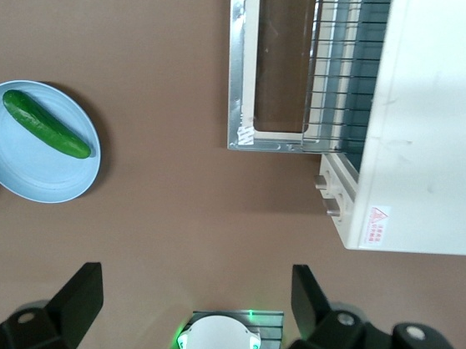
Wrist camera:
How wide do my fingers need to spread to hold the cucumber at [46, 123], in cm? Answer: Approximately 4.4 cm.
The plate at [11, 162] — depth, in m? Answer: Somewhere near 0.583 m.
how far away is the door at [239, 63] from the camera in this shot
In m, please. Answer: About 0.480 m from the camera.
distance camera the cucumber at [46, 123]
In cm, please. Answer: It's roughly 52.4 cm from the lens.
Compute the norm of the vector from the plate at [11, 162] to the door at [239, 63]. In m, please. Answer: roughly 0.450 m
